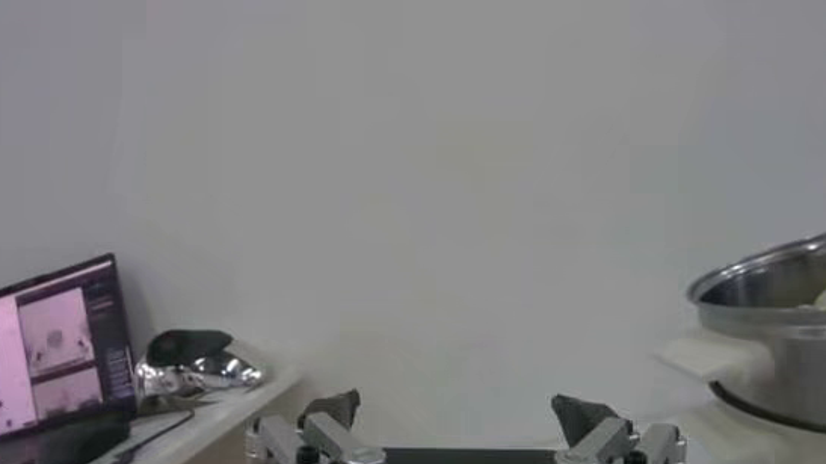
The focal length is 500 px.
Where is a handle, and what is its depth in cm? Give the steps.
Pixel: (713, 355)
Endpoints: (665, 346), (773, 371)
Size in pixels = sqrt((773 - 665)^2 + (371 - 346)^2) = 111 px
True size: about 7.1 cm
Distance from the camera = focal length * true size / size in pixels = 500 * 7.1 / 111 = 32.0 cm
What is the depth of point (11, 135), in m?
0.775
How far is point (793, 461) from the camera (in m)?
0.296
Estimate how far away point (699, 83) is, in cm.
63.1
